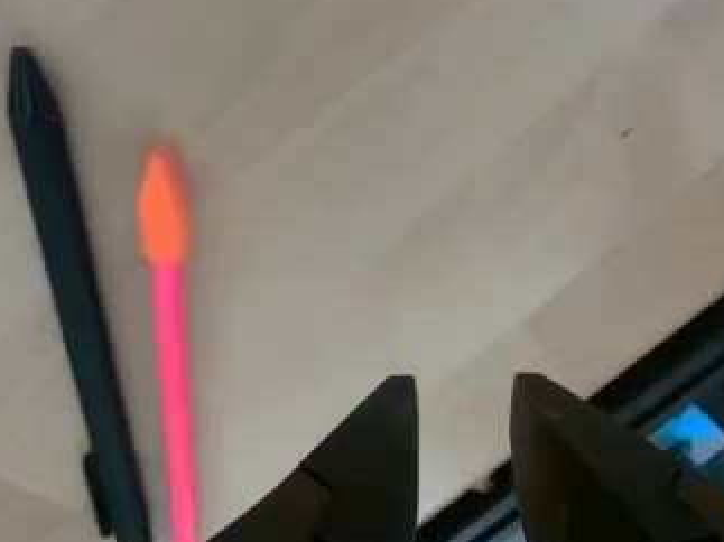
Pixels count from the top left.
Which side edge of the image is the black pen at (72, 303) not close to, right or left?
Answer: right
To move the pink pencil at (166, 361) off the picture by the shortest route, should it be slid right or left?
Answer: left
